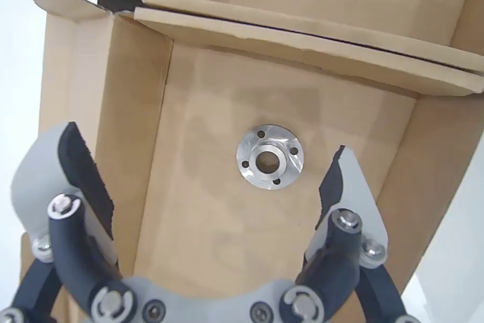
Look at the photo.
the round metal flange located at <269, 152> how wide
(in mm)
55
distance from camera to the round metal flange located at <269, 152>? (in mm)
212
